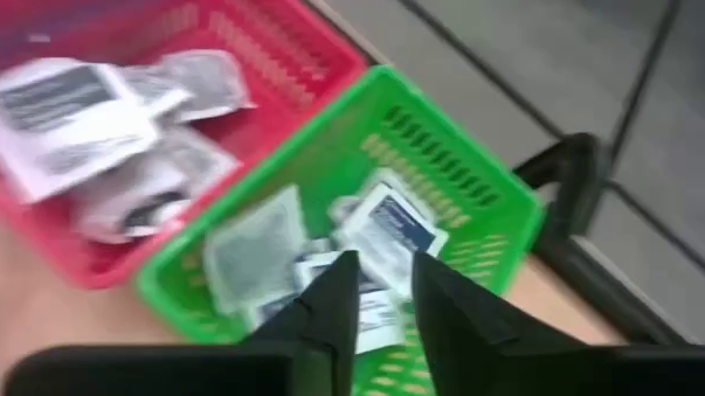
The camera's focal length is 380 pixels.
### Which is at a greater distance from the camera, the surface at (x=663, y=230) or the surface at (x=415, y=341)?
Comparing the surface at (x=663, y=230) with the surface at (x=415, y=341), the object at greater depth is the surface at (x=663, y=230).

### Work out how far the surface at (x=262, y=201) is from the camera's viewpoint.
The surface at (x=262, y=201) lies at roughly 0.163 m from the camera.

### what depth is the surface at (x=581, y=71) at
The camera sees the surface at (x=581, y=71) at a depth of 2.009 m.

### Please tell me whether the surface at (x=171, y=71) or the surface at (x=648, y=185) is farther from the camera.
Comparing the surface at (x=171, y=71) with the surface at (x=648, y=185), the object at greater depth is the surface at (x=648, y=185).

